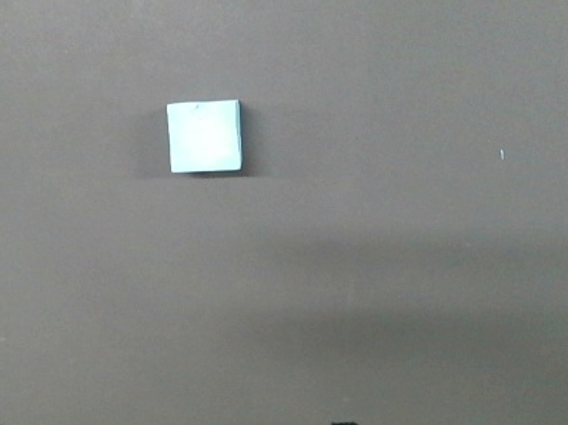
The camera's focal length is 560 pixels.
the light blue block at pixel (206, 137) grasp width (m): 0.062
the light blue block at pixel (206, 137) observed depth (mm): 491
